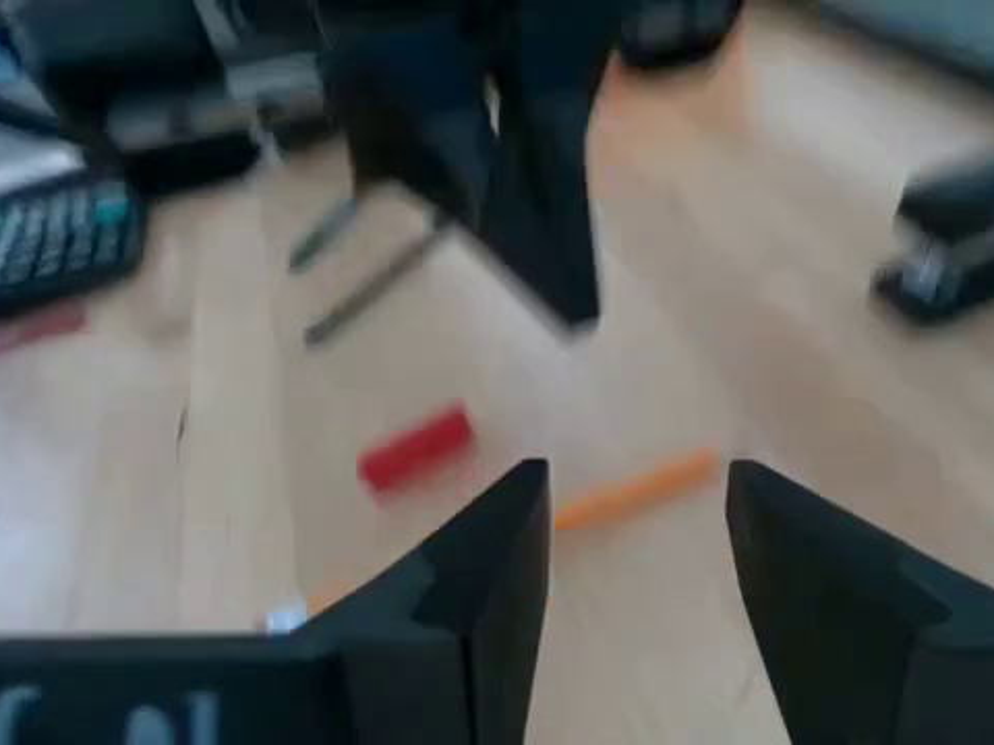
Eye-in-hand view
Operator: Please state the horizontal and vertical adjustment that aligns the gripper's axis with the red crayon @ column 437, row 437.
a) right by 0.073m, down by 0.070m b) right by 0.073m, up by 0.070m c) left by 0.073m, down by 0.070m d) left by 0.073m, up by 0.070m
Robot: c)
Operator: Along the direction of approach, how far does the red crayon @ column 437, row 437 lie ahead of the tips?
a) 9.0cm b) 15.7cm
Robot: b)
